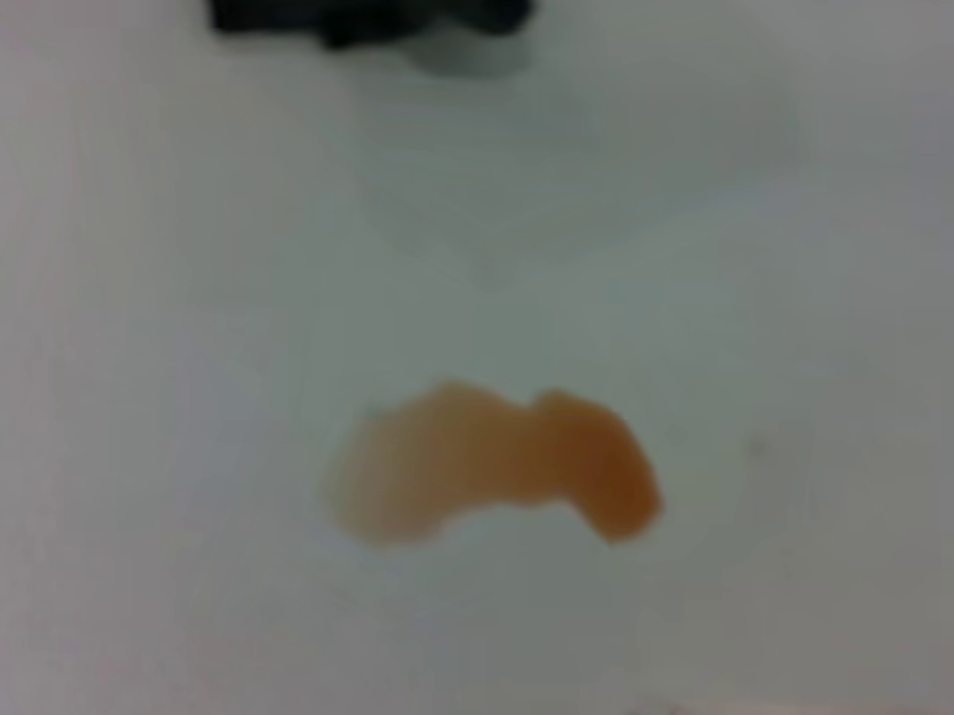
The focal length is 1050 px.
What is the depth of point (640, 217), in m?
0.266
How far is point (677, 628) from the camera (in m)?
0.231
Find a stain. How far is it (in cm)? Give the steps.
Position in the image: (460, 451)
Edges: (330, 465), (646, 460)
Apparent size = √((646 - 330)² + (465 - 460)²) = 316 px
True size ≈ 7.2 cm
Distance = focal length × true size / apparent size = 1050 × 7.2 / 316 = 23.9 cm
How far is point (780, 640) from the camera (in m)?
0.237
